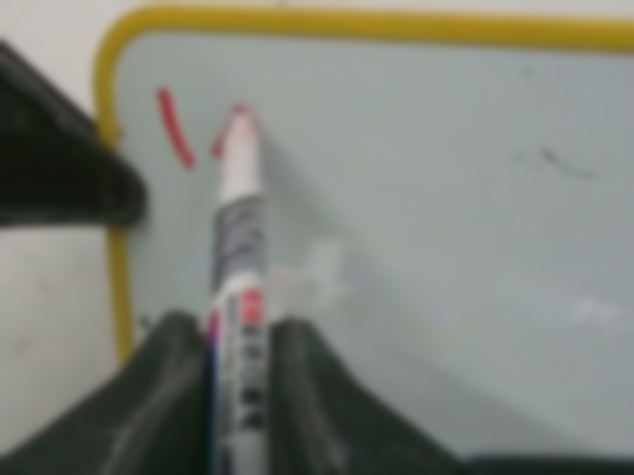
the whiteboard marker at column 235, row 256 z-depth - 5.7 inches
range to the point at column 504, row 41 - 6.0 inches
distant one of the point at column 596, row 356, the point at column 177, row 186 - The point at column 177, row 186
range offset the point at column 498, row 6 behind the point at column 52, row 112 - 8.9 inches
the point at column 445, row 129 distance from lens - 6.5 inches
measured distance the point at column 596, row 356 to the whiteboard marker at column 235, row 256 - 3.1 inches
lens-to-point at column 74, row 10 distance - 19.8 inches
